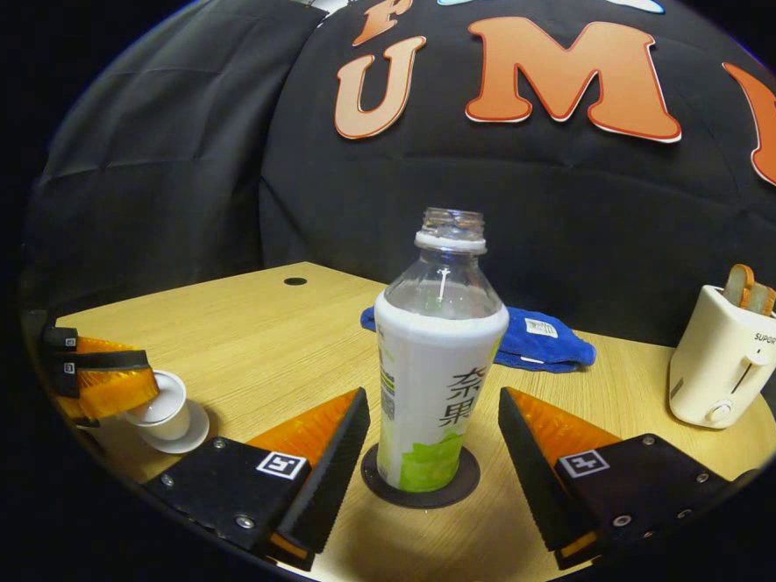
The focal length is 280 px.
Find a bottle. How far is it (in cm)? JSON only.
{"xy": [441, 315], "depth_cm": 8.8}
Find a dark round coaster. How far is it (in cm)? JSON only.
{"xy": [465, 473], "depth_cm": 14.1}
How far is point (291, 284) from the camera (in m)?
0.516
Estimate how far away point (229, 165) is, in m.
0.619
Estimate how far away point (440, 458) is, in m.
0.111
